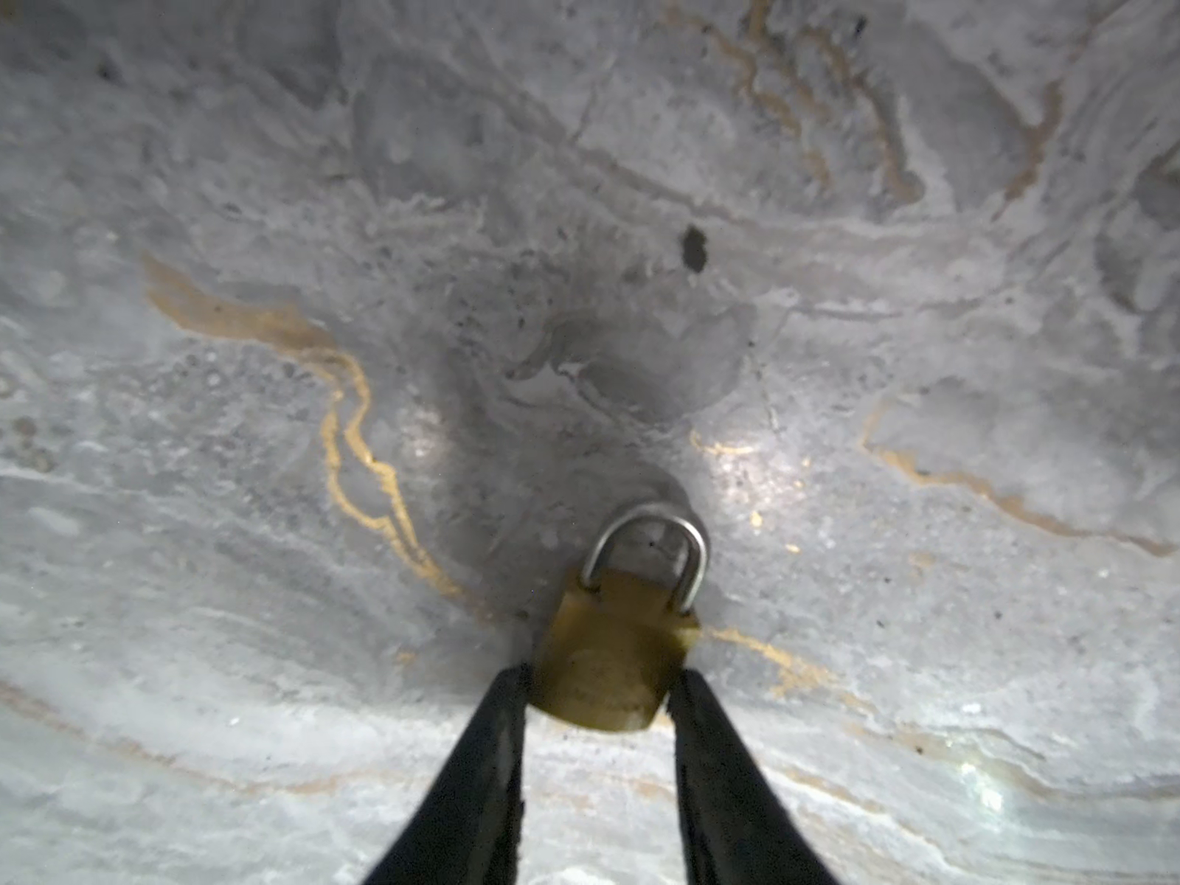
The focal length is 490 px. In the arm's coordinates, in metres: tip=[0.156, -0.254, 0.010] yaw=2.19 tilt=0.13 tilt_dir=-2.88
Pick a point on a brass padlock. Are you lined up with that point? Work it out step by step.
Brass padlock: at (625, 628)
Going straight down, the gripper lands at: (597, 700)
Gap right in the picture ~ 0.005 m
Gap up in the picture ~ 0.020 m
Picture right, in the arm's axes = (cos(yaw), sin(yaw)) = (cos(2.19), sin(2.19)) = (-0.580, 0.814)
Picture up, in the arm's axes = (-sin(yaw), cos(yaw)) = (-0.814, -0.580)
Move = gap right * picture right + gap up * picture up = 0.005 * (-0.580, 0.814) + 0.020 * (-0.814, -0.580) = (-0.019, -0.008) m
Goal = tip + move = (0.156, -0.254) + (-0.019, -0.008) = (0.137, -0.262) m
Distance to move = sqrt((-0.019)**2 + (-0.008)**2) = 0.021 m
Lined up (within 0.02 m)? 0.021 >= 0.02, so no
